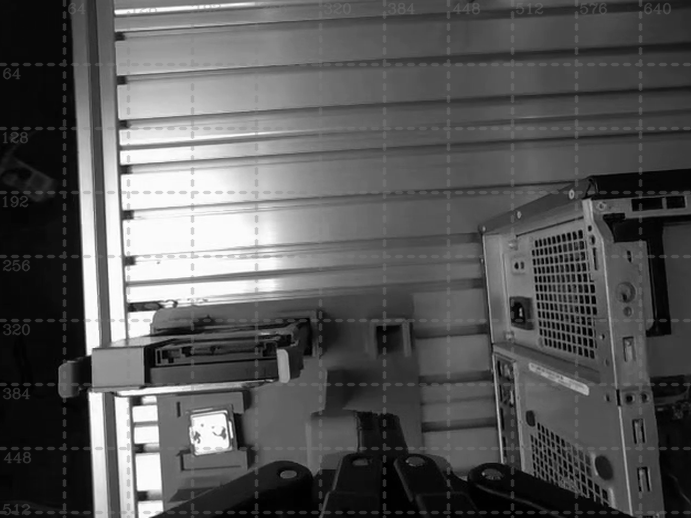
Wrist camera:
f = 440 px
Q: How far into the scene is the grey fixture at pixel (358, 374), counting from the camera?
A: Roughly 0.364m.
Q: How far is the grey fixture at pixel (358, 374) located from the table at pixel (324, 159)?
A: Estimated: 0.187m.
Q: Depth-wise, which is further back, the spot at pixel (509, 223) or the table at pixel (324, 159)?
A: The table at pixel (324, 159), I'd say.
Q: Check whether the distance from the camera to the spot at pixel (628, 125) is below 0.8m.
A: yes
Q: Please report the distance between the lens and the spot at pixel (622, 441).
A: Close to 0.198m.
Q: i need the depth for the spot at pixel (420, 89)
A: I'd estimate 0.387m.
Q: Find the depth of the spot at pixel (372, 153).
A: It's roughly 0.383m from the lens.
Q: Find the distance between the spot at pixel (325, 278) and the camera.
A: Maybe 0.376m.
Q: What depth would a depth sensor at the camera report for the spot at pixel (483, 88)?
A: Estimated at 0.388m.
